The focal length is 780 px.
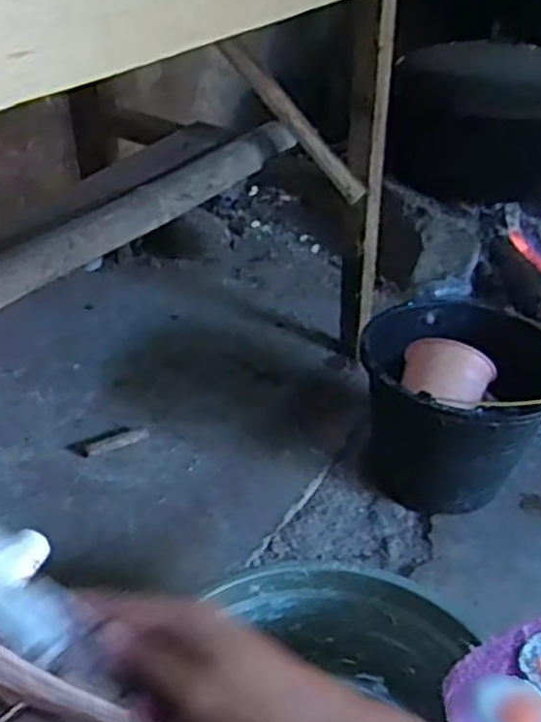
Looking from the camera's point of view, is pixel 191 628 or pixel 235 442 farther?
pixel 235 442

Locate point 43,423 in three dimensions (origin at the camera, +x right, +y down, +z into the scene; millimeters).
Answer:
(-416, 116, 1411)

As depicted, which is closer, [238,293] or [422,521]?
[422,521]

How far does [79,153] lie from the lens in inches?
68.44

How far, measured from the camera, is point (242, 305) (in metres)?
1.793

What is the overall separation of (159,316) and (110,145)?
37.5cm

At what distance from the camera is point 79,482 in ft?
4.173

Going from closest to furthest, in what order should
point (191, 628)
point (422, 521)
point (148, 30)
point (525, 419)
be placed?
point (191, 628), point (148, 30), point (525, 419), point (422, 521)

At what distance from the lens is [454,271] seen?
71.69 inches

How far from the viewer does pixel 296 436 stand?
1.384 m

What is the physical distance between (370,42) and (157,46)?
1.698ft

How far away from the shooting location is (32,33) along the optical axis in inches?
28.13

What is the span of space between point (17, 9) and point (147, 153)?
0.823 m

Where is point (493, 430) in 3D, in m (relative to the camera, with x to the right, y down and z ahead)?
(0.314, 0.100, 1.105)

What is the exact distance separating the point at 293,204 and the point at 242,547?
1179 mm

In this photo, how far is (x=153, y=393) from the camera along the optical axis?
1.467 meters

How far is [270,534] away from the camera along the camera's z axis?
120.3 cm

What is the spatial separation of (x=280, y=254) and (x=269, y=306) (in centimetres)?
25.0

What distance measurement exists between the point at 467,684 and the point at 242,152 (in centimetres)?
101.1

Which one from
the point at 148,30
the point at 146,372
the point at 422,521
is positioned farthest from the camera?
the point at 146,372

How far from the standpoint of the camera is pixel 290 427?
1.401 m

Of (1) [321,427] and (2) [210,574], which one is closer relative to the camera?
(2) [210,574]

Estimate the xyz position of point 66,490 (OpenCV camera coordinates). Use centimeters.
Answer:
(-33.6, 21.4, 125.7)
